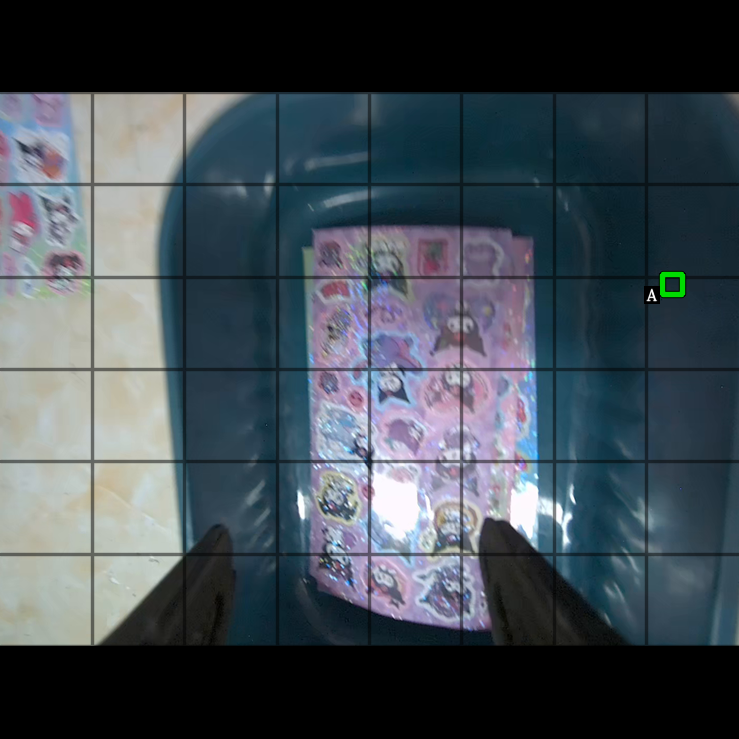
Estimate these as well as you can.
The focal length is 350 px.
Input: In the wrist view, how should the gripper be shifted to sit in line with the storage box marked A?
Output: Right by 3 inches; up by 2 inches
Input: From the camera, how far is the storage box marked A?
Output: Approx. 4 inches
